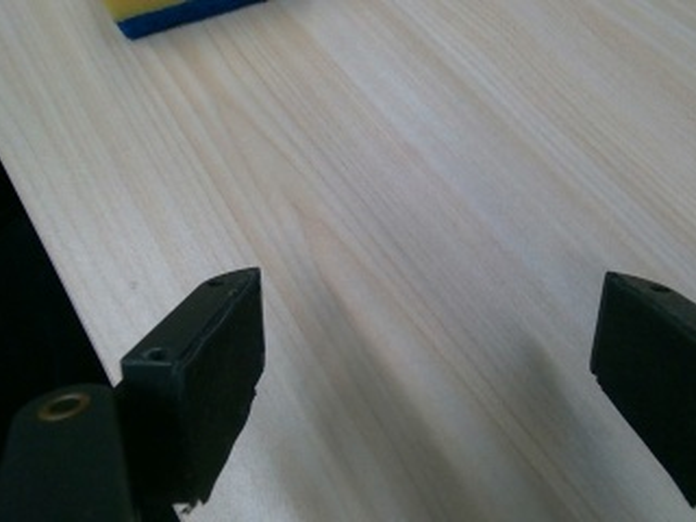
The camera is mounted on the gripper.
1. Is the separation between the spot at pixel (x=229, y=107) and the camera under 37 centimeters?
Yes.
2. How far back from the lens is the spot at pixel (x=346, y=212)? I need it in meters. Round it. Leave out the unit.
0.14
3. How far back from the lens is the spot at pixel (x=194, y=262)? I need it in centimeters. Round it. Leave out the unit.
14
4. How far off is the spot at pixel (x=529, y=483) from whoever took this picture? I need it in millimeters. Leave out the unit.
110
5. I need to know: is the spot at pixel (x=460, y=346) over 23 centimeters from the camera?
No.
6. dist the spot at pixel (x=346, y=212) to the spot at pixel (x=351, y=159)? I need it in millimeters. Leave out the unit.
18
